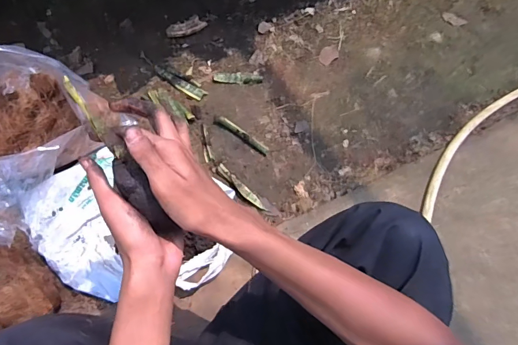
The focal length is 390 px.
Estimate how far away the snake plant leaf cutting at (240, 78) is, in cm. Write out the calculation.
Endpoints: (211, 79), (263, 79)
Actual size: about 12.9 cm
Apparent size = 263 - 211 = 52 px
Depth = focal length * actual size / apparent size = 390 * 12.9 / 52 = 96.8 cm
